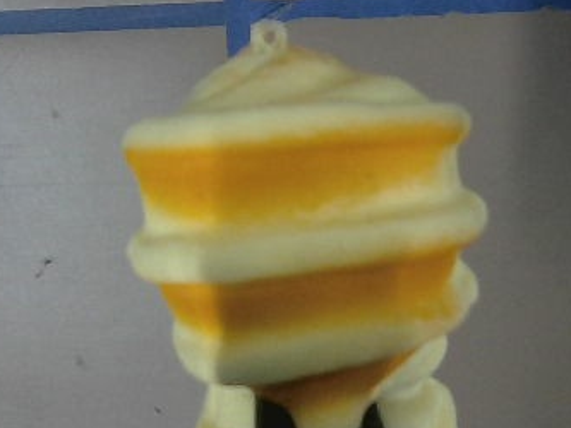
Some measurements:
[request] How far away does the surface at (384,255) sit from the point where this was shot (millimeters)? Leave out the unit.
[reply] 126
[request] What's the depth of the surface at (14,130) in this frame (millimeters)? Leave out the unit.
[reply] 343
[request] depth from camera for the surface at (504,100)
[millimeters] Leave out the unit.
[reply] 327
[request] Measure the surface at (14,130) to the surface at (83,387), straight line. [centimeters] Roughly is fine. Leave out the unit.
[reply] 13
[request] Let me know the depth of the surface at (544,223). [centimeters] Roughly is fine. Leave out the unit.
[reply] 35
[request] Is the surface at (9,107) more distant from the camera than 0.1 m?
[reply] Yes
